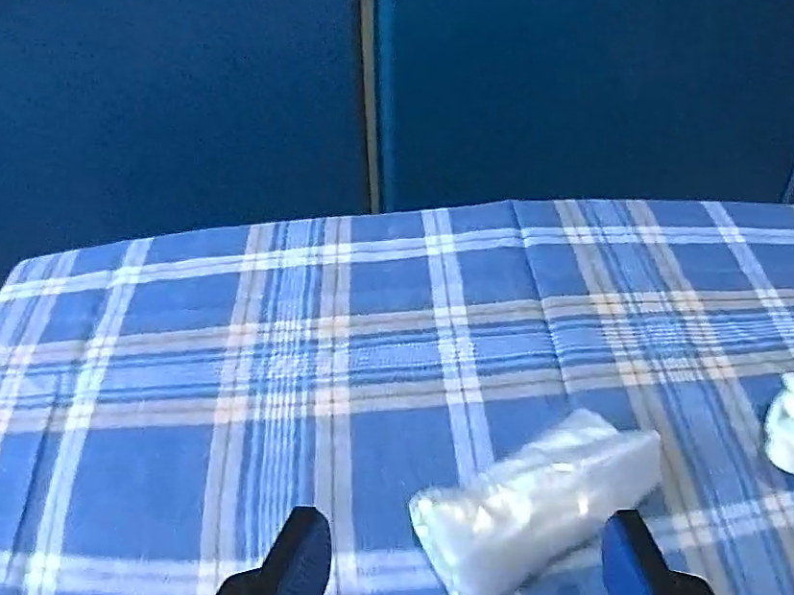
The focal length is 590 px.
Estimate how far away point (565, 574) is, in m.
0.171
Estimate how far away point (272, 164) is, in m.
0.413
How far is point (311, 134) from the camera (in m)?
0.405
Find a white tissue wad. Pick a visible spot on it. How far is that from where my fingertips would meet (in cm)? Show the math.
Where the fingertips would meet: pixel (470, 521), depth ≈ 13.1 cm
White tissue wad: pixel (493, 531), depth ≈ 15.2 cm
Forward = object depth - fingertip depth = 15.2 - 13.1 = 2.1 cm
Right of the fingertips ≈ 0.6 cm
Down from the fingertips ≈ 0.9 cm
Distance = √(forward² + right² + down²) = √(2.1² + 0.6² + 0.9²) = 2.4 cm
